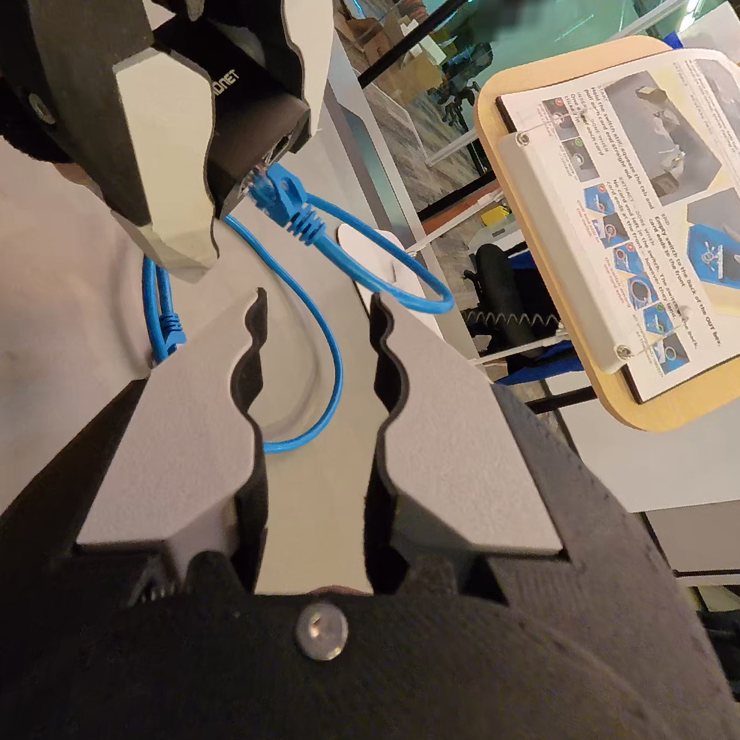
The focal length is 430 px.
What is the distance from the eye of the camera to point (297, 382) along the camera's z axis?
0.968 ft

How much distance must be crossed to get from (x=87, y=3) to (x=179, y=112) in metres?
0.03

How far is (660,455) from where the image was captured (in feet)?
14.32

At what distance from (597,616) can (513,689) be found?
18 millimetres

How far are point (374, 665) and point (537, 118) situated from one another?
1.454ft

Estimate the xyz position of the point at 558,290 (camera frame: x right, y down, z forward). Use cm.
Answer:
(15.2, -7.0, 37.7)

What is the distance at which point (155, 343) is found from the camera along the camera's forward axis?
0.20 m

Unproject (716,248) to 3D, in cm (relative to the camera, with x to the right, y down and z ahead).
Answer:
(30.4, -11.3, 41.9)

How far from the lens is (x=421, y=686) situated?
49 mm

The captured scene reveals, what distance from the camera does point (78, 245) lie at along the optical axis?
0.612 feet

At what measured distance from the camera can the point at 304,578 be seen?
244mm

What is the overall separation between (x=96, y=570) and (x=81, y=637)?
1.1 cm

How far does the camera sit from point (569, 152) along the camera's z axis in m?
0.39

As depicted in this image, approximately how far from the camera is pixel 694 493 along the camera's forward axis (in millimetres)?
4332

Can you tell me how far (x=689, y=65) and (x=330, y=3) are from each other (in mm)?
479

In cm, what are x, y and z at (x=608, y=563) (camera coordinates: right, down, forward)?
(3.3, 2.7, 6.8)

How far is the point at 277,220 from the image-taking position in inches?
5.52

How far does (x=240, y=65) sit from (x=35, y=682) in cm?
16.2
